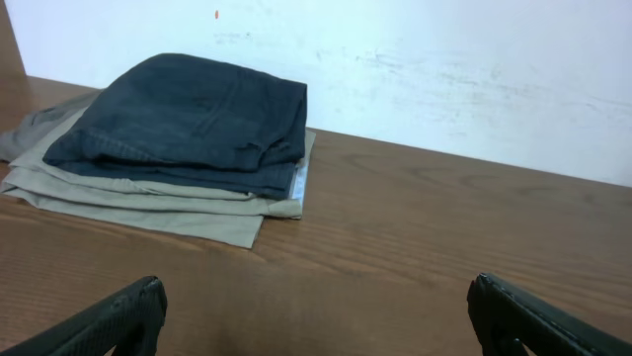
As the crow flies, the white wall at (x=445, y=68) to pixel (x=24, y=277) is 23.4 in.
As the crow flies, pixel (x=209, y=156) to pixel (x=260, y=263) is 5.0 in.
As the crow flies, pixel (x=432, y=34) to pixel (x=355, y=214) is 12.7 in.
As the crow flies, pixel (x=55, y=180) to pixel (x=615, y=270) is 26.3 in.
